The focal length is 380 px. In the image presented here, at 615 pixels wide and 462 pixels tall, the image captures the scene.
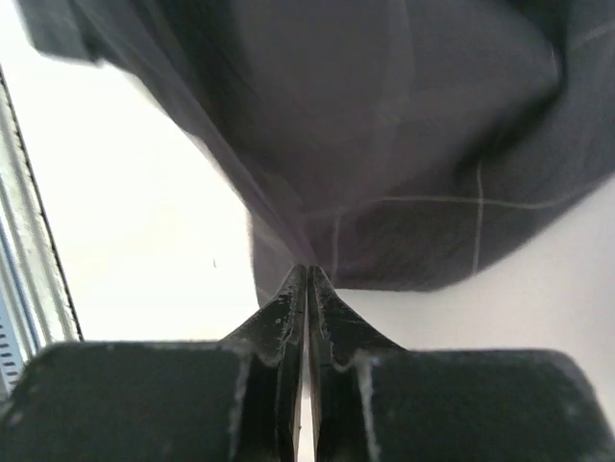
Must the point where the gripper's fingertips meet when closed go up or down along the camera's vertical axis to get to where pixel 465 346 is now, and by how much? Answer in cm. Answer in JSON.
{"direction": "down", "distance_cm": 7.1}

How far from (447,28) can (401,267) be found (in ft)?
0.560

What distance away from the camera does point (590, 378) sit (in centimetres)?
26.7

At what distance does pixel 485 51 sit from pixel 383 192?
11.7 centimetres

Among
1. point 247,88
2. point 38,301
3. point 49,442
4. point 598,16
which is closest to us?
point 49,442

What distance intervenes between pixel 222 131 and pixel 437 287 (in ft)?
0.690

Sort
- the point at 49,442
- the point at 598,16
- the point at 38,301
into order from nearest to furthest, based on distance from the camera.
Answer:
the point at 49,442 → the point at 598,16 → the point at 38,301

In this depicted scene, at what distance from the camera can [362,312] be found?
303mm

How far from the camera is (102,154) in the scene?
1.139 ft

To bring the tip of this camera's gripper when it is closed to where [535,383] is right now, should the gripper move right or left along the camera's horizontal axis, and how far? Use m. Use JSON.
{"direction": "right", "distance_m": 0.021}

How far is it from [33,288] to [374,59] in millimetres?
409

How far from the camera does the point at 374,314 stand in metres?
0.301

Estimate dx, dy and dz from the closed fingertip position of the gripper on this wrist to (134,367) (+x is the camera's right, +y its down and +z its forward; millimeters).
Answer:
(-14, -5, -117)

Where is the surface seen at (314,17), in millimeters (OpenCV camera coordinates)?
(3, -149, 261)

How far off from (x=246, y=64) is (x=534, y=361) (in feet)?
0.956

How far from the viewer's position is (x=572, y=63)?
0.240 m

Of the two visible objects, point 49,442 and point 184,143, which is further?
point 184,143

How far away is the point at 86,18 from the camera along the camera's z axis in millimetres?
255

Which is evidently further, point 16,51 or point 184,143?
point 16,51

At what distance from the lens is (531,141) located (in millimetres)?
253

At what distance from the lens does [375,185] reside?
0.952 ft

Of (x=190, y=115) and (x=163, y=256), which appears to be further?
(x=163, y=256)

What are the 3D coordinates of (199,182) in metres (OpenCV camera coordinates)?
(-0.096, -0.042, 0.325)

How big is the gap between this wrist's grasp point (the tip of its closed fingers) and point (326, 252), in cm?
15.0

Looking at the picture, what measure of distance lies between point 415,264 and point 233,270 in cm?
15.4

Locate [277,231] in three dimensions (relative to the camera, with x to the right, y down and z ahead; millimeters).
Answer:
(-27, 0, 310)

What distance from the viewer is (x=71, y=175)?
36.1cm
